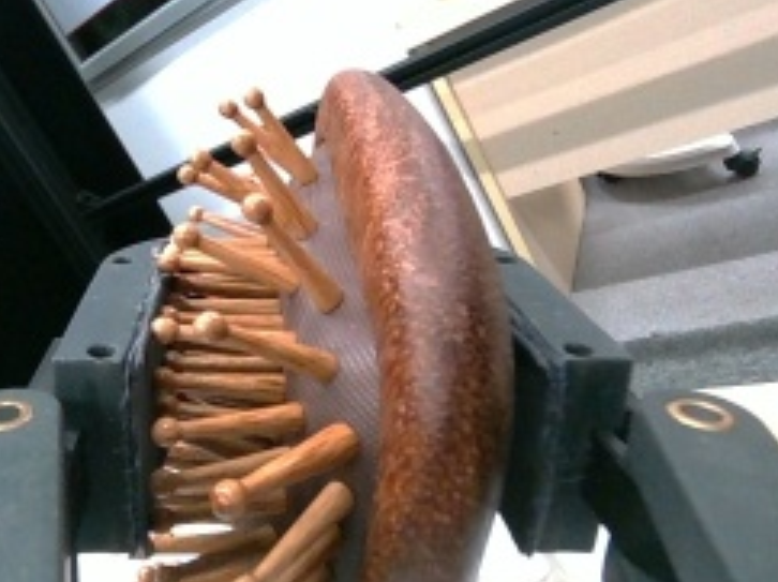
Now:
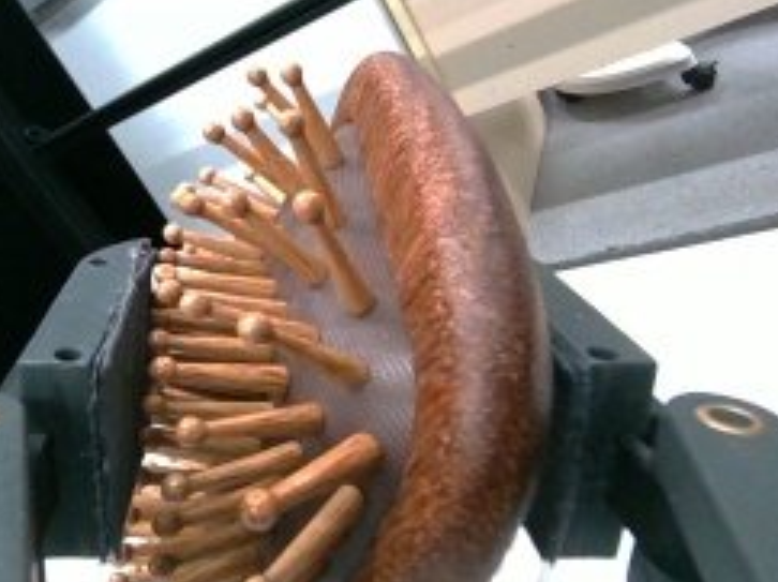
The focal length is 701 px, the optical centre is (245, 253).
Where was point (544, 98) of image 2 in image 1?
[585, 179]
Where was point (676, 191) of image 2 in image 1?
[721, 279]
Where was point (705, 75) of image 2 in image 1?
[748, 162]
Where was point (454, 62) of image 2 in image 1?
[500, 146]
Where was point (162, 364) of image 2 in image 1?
moved
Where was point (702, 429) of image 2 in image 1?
on the gripper
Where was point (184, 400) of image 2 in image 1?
moved
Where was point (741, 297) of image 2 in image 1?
out of view
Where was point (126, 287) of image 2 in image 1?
on the gripper
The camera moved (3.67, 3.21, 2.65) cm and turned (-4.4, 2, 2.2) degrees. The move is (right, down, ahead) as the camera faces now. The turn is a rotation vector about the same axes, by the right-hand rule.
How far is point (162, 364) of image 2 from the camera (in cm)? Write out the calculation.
Match in image 1: it moved, so can't triangulate
Estimated depth ≈ 9.4 cm
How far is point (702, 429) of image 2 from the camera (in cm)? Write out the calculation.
Match in image 1: it moves with the camera, so can't triangulate
Estimated depth ≈ 6.7 cm
